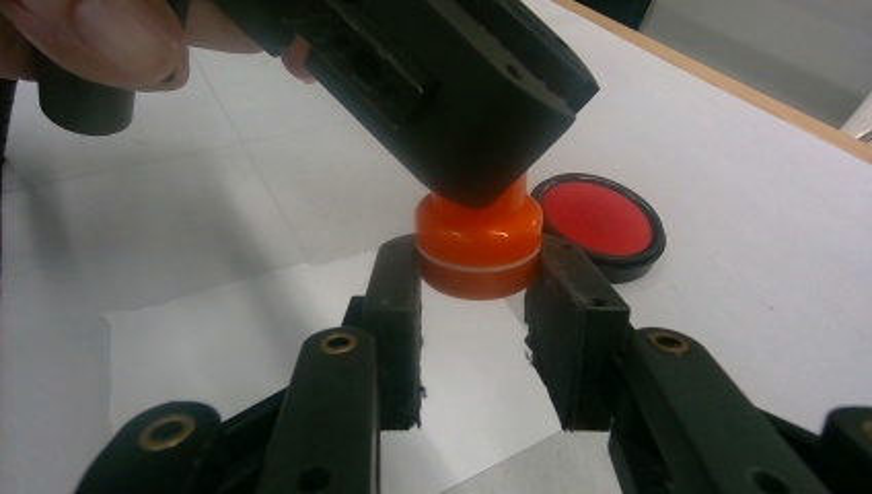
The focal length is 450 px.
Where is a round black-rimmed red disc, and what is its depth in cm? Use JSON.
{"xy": [601, 217], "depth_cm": 22.4}
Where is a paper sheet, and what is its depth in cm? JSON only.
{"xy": [204, 348], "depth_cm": 16.2}
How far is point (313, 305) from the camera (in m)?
0.181
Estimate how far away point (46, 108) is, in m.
0.134
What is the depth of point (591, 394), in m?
0.075
